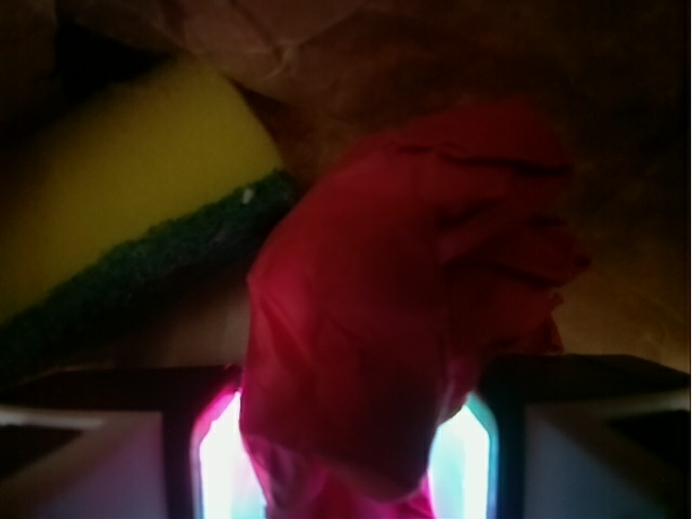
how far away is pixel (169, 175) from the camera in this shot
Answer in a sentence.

I'd say 7.7 cm.

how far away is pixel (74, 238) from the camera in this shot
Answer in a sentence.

I'd say 7.3 cm.

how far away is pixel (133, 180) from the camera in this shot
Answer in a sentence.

I'd say 7.5 cm.

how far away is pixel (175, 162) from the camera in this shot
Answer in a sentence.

I'd say 7.7 cm.

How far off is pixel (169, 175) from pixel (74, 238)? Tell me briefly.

Roughly 2.4 cm in a straight line.

